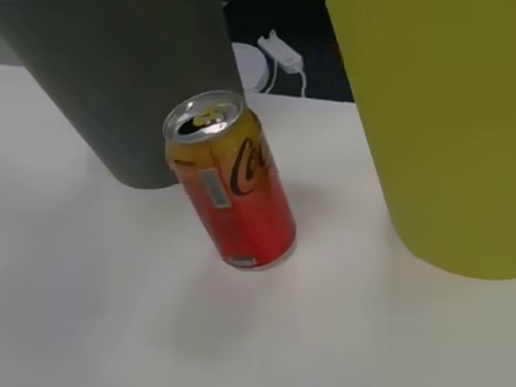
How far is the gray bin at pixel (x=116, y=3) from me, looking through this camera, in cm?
about 37.4 cm
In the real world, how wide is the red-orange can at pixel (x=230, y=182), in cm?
about 6.3 cm
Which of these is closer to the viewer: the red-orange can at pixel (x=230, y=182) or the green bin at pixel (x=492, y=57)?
the green bin
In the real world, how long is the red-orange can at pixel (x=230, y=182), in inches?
about 5.1 in
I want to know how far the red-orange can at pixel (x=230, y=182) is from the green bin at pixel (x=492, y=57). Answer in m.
about 0.177 m
